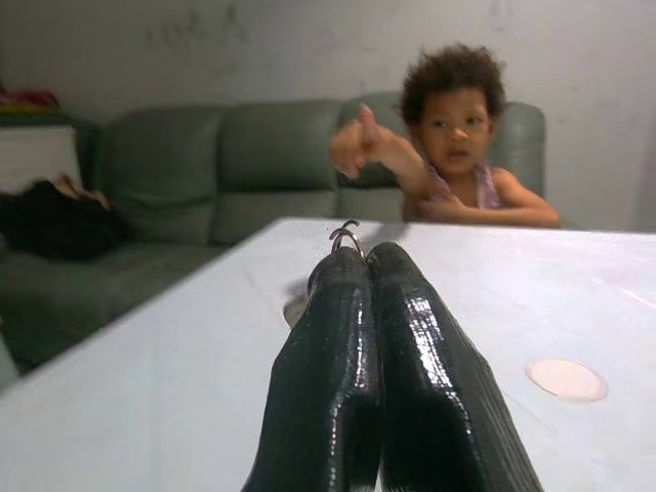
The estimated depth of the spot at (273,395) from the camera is 6.2cm.
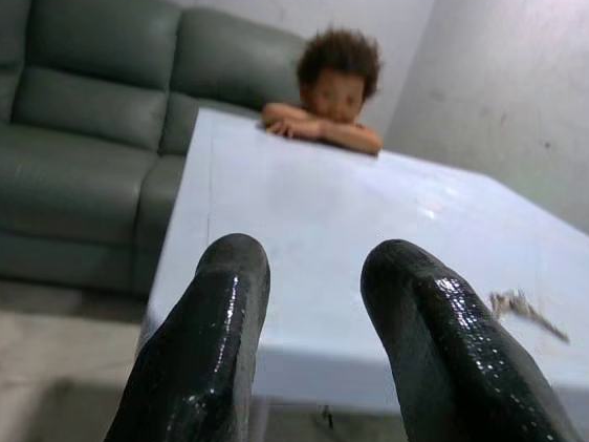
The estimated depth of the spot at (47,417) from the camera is 89.7cm.
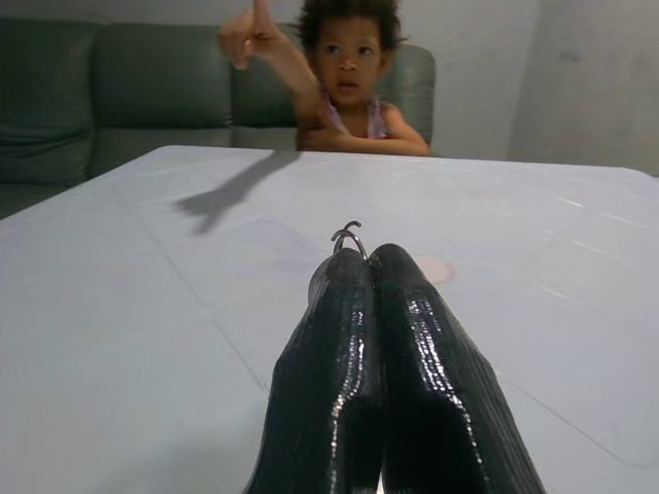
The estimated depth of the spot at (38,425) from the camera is 17.5cm.
